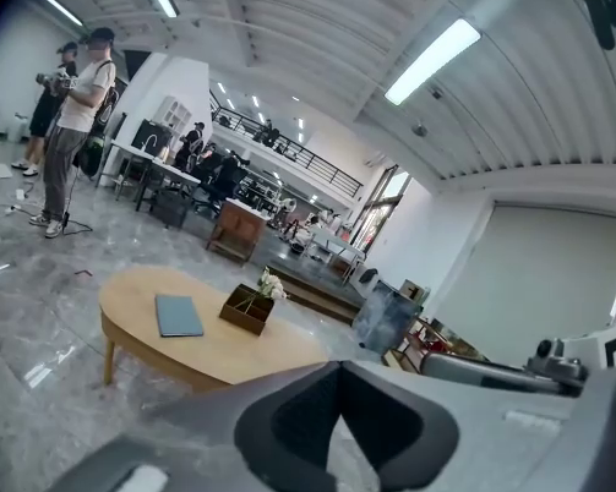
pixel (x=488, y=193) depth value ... 172 centimeters
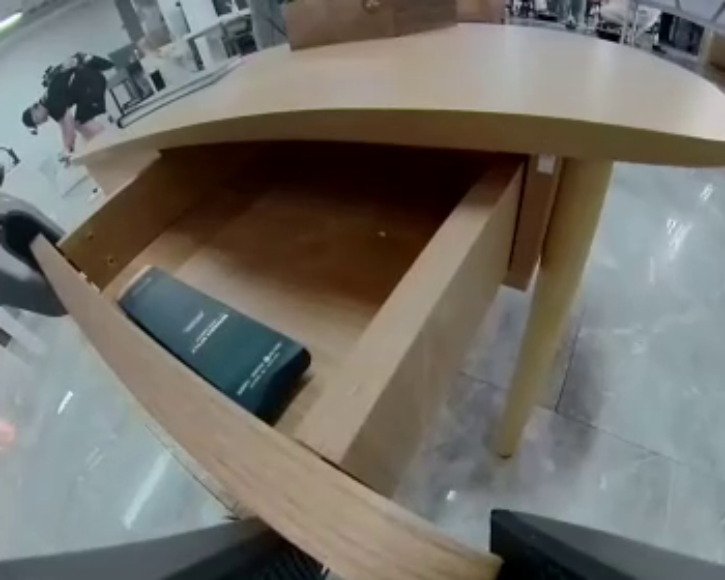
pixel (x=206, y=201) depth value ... 34 centimeters
